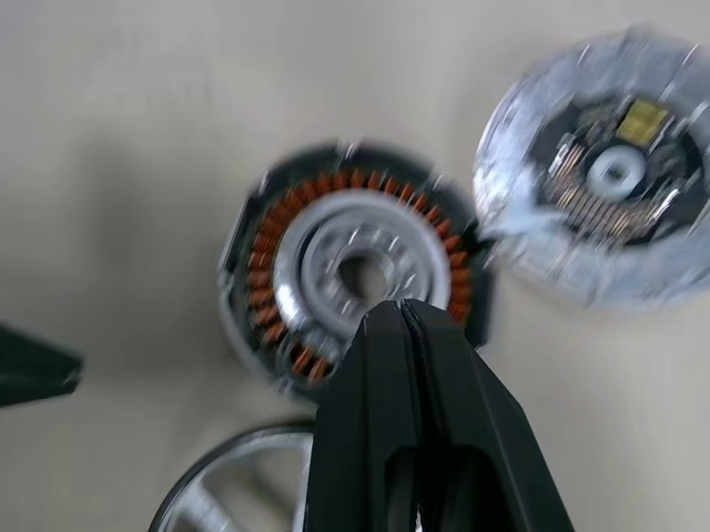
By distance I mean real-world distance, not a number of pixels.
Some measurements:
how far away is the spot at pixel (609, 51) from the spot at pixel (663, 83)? Around 2.0 centimeters.
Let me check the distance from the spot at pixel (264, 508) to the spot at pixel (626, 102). Around 17.5 centimeters.
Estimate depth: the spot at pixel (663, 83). Around 13.8 centimeters.
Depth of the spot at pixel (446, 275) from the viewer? Around 14.8 centimeters.
